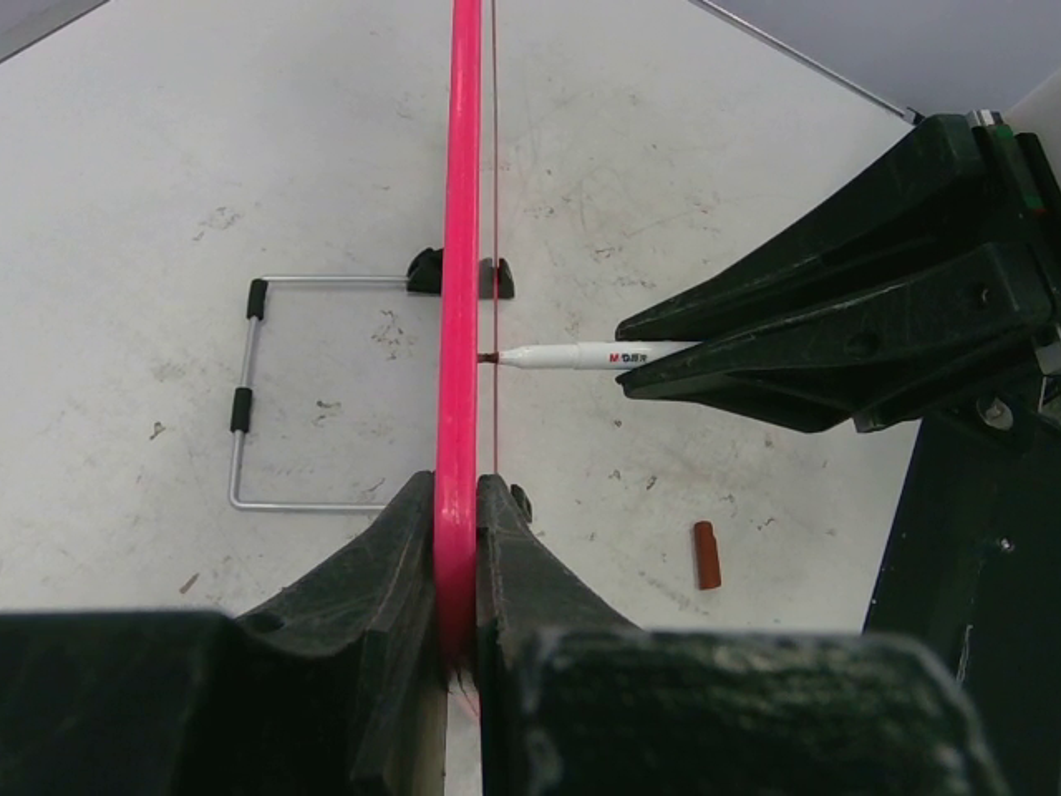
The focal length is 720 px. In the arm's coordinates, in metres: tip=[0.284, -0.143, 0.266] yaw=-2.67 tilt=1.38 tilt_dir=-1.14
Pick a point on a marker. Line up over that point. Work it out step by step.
Marker: pixel (574, 355)
Where the gripper would land: (376, 667)
Gap right in the picture ~ 0.047 m
Gap up in the picture ~ 0.075 m
Picture right, in the arm's axes = (cos(yaw), sin(yaw)) = (cos(-2.67), sin(-2.67)) = (-0.891, -0.454)
Picture up, in the arm's axes = (-sin(yaw), cos(yaw)) = (0.454, -0.891)
Move = gap right * picture right + gap up * picture up = 0.047 * (-0.891, -0.454) + 0.075 * (0.454, -0.891) = (-0.008, -0.088) m
Goal = tip + move = (0.284, -0.143) + (-0.008, -0.088) = (0.276, -0.231) m
Distance to move = sqrt((-0.008)**2 + (-0.088)**2) = 0.088 m
Lined up before moving (within 0.02 m)? 0.088 >= 0.02, so no
